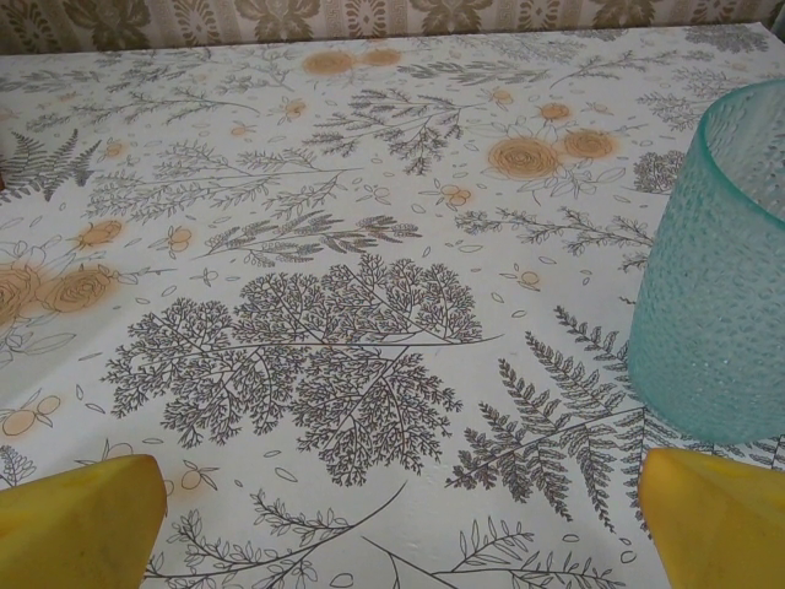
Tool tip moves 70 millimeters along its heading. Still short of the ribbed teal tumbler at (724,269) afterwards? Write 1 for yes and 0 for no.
0
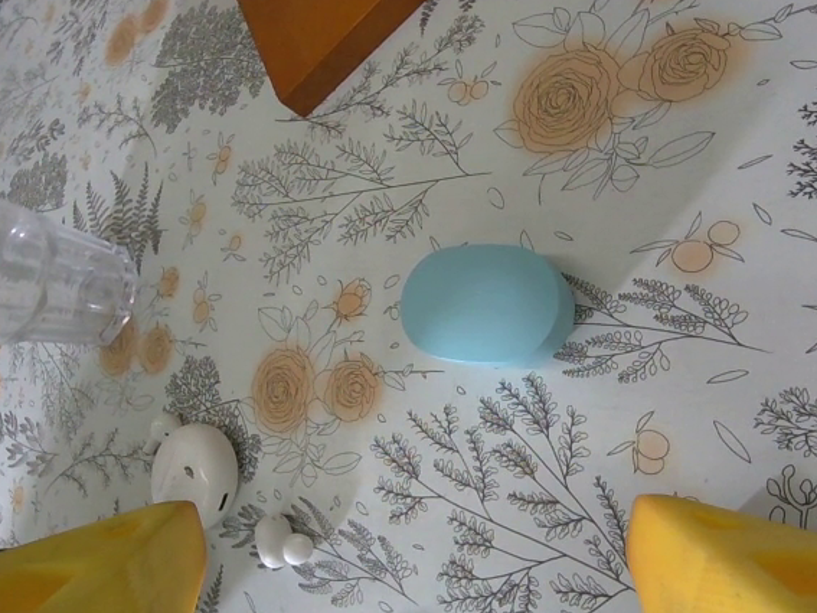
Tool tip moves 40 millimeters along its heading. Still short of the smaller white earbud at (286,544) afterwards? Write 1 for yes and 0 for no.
1
